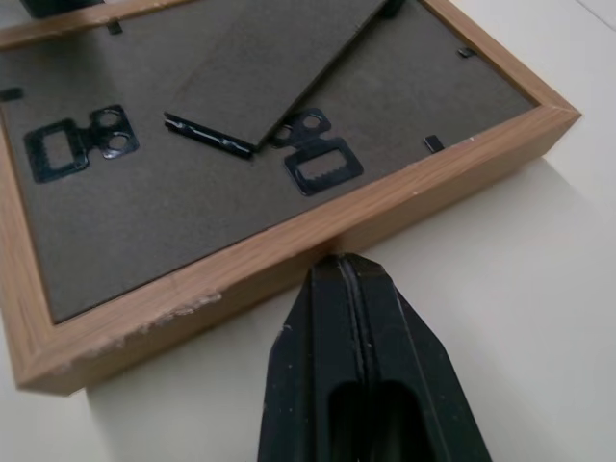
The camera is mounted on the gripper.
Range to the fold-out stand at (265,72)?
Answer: 11.8 centimeters.
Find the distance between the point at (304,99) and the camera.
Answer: 11.8 centimeters.
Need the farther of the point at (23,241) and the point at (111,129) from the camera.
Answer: The point at (111,129).
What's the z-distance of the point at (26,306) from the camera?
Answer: 8.0 centimeters.
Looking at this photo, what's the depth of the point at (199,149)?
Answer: 10.6 centimeters.
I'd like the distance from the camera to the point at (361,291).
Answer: 7.2 centimeters.
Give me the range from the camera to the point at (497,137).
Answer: 11.1 centimeters.
